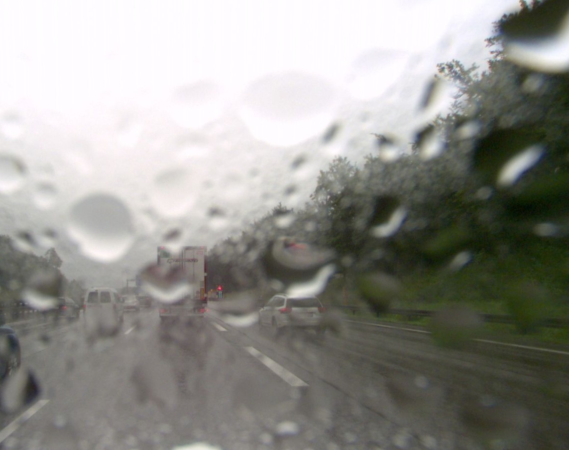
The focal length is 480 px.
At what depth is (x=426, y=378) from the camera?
8.56m

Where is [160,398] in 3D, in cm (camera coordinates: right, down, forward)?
(-629, 857, 2286)

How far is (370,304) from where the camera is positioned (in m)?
35.7

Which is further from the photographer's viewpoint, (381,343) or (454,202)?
(454,202)

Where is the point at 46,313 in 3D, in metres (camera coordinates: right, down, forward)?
(-14.55, 5.16, 26.76)

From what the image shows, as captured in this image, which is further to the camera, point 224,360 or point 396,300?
point 396,300

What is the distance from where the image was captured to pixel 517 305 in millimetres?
22061

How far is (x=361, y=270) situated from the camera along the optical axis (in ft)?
199

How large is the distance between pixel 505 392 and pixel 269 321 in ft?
37.3

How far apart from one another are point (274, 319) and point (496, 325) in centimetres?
826

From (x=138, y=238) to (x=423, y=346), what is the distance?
1502 centimetres

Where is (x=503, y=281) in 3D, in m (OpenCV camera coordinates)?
(10.74, 3.06, 27.82)

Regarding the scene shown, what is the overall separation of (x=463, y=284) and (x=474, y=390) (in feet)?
73.6

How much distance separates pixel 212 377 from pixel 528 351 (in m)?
14.6

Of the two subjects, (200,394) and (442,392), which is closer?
(442,392)

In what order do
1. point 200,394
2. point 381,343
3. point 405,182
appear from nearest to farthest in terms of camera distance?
point 381,343
point 200,394
point 405,182

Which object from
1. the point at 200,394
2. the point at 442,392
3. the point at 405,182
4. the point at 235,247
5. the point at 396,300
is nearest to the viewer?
the point at 442,392

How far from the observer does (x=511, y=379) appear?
8804 millimetres

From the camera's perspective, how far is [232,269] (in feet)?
81.4

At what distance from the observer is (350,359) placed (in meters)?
11.0

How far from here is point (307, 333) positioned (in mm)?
16004

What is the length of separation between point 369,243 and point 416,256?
4315 millimetres

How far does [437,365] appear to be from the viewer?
1029 cm
